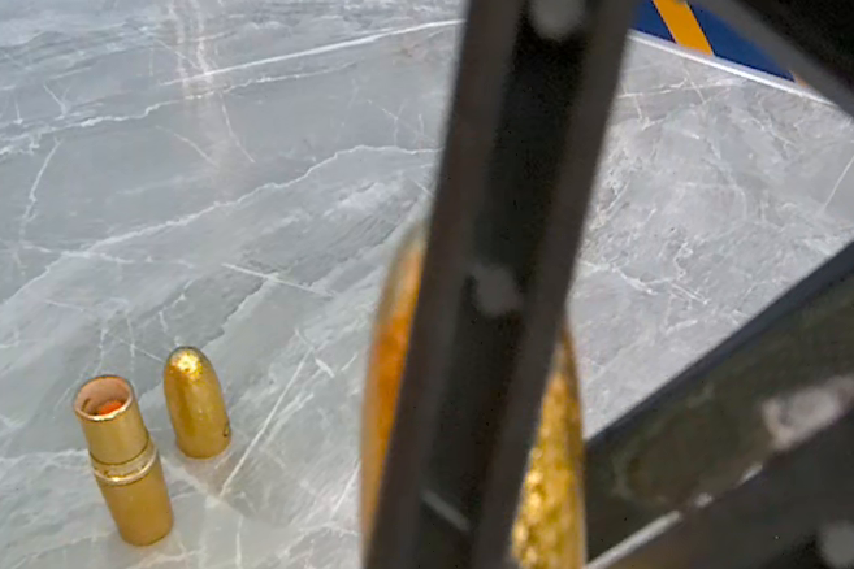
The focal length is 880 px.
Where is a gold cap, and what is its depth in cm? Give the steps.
Location: (194, 394)
Opposite edges: (182, 347), (208, 457)
Span in the image = sqrt((208 - 182)^2 + (457 - 347)^2) = 113 px
Actual span: about 3.9 cm
Distance = focal length * actual span / span in the image = 880 * 3.9 / 113 = 30.4 cm
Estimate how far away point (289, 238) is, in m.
0.386
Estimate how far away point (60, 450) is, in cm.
30.7
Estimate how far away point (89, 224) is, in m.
0.382
